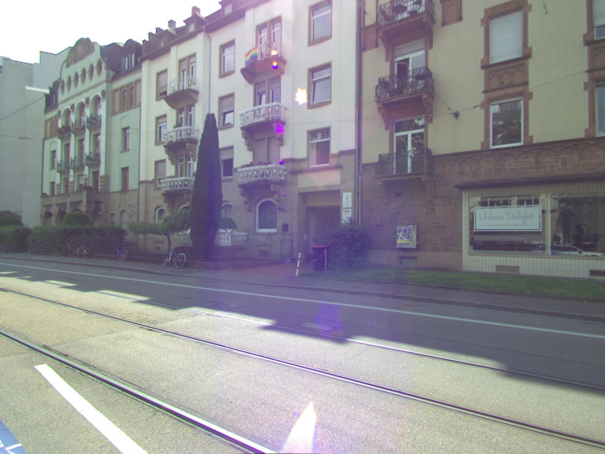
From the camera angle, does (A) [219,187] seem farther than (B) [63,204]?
No

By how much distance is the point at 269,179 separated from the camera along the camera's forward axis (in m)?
21.8

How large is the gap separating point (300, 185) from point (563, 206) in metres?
12.9

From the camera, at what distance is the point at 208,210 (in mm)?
17926

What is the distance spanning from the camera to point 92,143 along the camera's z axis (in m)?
34.8

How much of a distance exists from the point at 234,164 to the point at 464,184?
47.1 feet

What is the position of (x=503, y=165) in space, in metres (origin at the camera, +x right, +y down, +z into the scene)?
(8.19, -2.46, 15.88)

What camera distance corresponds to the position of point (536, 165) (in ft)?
49.9

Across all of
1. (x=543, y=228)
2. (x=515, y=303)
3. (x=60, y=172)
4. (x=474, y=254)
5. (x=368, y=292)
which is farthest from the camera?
(x=60, y=172)

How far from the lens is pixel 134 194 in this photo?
3103cm

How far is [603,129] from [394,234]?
8.58 m

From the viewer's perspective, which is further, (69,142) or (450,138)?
(69,142)

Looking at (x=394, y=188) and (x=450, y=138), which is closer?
(x=450, y=138)

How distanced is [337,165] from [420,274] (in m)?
8.11

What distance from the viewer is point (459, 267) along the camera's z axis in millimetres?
16639

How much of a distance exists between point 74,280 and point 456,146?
1613 cm

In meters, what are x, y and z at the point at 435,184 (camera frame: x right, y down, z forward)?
(5.94, -1.88, 17.28)

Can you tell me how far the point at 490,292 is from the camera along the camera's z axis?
1084 centimetres

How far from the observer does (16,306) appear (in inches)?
293

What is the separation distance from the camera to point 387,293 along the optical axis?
10.8 meters

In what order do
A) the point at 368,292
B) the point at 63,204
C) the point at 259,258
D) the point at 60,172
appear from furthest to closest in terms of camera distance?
the point at 60,172 → the point at 63,204 → the point at 259,258 → the point at 368,292

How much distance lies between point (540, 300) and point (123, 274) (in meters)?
14.7

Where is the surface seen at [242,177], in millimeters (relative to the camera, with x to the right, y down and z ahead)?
(-3667, -2952, 22866)
